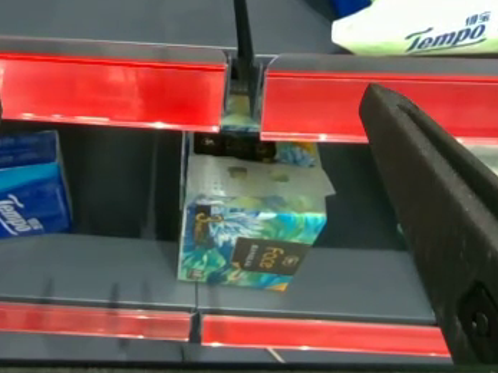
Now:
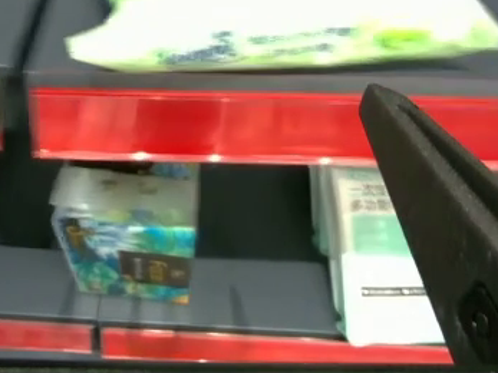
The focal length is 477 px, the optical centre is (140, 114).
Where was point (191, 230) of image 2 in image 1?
[322, 216]
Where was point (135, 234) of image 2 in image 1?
[264, 220]
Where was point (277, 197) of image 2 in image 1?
[359, 186]
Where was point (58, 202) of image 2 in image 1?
[190, 189]
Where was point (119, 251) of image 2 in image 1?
[239, 238]
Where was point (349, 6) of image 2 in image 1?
out of view
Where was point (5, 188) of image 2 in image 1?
[88, 178]
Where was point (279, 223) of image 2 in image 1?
[364, 211]
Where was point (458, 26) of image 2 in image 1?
out of view
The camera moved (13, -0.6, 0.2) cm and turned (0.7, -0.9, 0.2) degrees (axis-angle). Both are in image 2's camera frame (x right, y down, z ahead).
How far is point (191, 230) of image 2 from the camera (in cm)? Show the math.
In image 1: (322, 216)
Lens distortion: small
Corrected for the turn = (322, 216) rotated by (-0.7, 0.9, -0.2) degrees = (332, 222)
Disparity in x = 332 - 191 = 141 px
Pixels from centre = 332 - 140 = 192 px
Depth = (focal length * move right - pixels from centre * move ahead) / disparity = (477 * 13 - 192 * 0.2) / 141 = (6201 - 38.4) / 141 = 6162.6 / 141 = 43.7 cm
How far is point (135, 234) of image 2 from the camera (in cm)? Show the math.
In image 1: (264, 220)
Lens distortion: small
Corrected for the turn = (264, 220) rotated by (-0.7, 0.9, -0.2) degrees = (273, 226)
Disparity in x = 273 - 135 = 138 px
Pixels from centre = 273 - 140 = 133 px
Depth = (focal length * move right - pixels from centre * move ahead) / disparity = (477 * 13 - 133 * 0.2) / 138 = (6201 - 26.6) / 138 = 6174.4 / 138 = 44.7 cm
